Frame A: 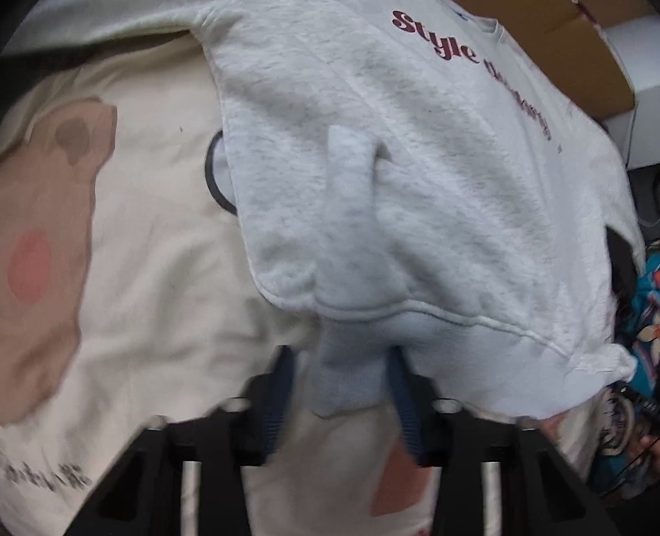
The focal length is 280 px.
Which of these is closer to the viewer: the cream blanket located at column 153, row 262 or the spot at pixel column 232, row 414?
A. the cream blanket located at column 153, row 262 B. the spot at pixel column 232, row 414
B.
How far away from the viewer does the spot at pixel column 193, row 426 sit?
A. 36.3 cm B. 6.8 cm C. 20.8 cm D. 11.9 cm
B.
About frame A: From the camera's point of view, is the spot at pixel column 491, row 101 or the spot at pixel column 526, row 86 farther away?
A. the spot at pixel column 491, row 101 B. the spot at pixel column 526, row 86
B.
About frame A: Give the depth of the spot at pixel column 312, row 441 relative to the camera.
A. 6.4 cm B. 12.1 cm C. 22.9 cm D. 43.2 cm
B.
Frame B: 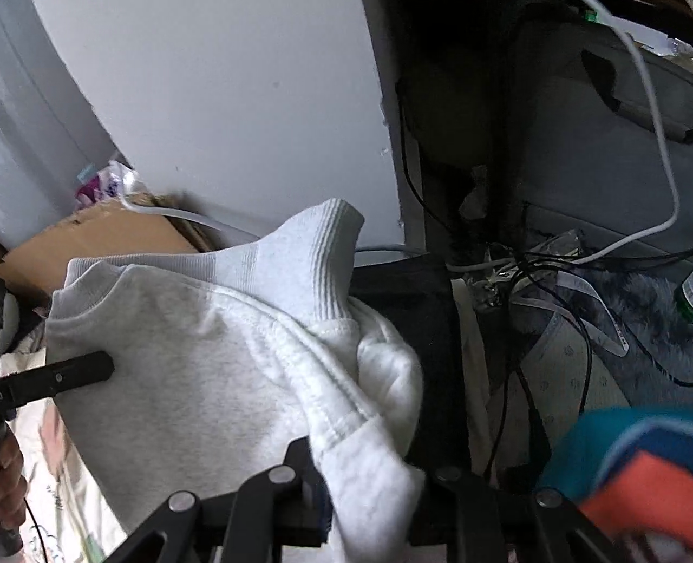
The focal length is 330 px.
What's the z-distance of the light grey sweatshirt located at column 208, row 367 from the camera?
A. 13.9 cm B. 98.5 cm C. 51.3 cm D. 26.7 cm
A.
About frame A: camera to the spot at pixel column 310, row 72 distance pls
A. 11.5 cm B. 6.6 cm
A.
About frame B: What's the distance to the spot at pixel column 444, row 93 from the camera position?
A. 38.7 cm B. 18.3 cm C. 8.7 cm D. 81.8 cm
A.
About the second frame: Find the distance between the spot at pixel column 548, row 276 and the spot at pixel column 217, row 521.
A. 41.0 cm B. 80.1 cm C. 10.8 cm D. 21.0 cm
A.
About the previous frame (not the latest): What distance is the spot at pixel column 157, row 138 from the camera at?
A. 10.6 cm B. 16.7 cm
A.
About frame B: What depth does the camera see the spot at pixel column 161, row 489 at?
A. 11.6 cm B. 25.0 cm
A.
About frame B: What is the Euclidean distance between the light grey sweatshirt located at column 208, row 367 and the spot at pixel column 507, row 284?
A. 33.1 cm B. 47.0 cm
A.
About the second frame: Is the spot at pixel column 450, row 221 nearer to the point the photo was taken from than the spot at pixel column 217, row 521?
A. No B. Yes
A.
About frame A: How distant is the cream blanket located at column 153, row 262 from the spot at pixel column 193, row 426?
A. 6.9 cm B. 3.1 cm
A.
